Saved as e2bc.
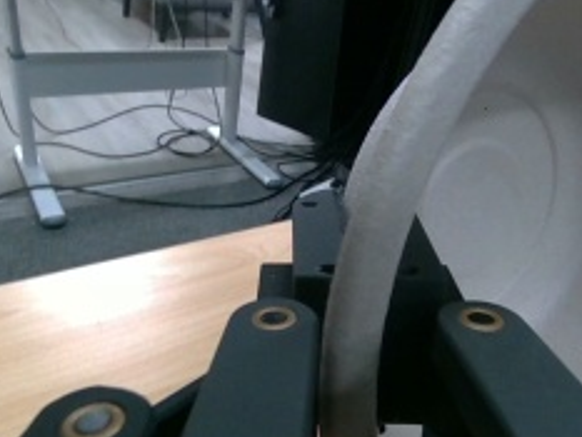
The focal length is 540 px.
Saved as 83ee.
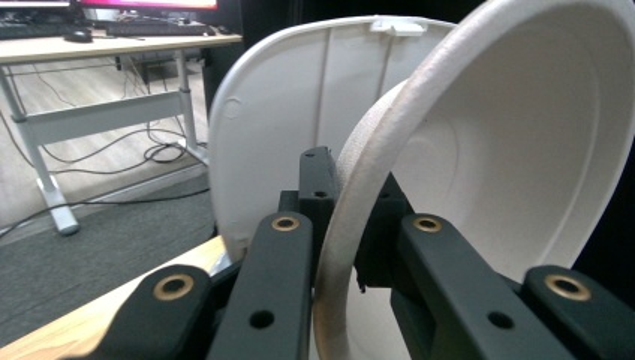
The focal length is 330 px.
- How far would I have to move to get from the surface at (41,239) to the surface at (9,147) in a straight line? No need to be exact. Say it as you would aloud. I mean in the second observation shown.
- thirty-eight inches
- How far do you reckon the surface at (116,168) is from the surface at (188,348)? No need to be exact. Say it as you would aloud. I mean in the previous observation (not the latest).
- sixty-four inches
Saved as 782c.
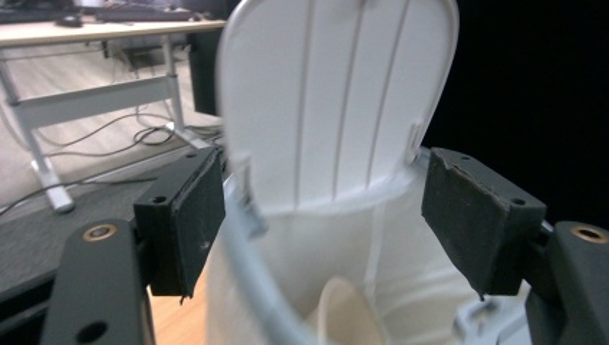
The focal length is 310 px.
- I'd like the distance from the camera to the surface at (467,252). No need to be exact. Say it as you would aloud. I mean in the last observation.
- three inches
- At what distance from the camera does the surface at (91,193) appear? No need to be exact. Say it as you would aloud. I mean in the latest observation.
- fifty-nine inches
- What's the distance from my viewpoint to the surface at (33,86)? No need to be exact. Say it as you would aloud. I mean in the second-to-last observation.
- one hundred three inches
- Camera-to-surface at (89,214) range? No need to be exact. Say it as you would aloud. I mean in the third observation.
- fifty-four inches
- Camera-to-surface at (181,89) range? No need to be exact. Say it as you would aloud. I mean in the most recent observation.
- ninety-seven inches
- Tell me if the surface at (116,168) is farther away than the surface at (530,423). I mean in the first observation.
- yes
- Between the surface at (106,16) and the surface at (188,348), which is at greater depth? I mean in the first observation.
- the surface at (106,16)
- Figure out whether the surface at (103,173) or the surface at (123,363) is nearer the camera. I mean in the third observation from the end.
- the surface at (123,363)
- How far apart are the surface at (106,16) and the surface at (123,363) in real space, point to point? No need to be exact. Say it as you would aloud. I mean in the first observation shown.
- one hundred forty-one inches
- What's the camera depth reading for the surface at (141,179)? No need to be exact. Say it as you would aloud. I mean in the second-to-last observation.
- sixty-eight inches
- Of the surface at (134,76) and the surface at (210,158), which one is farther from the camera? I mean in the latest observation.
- the surface at (134,76)
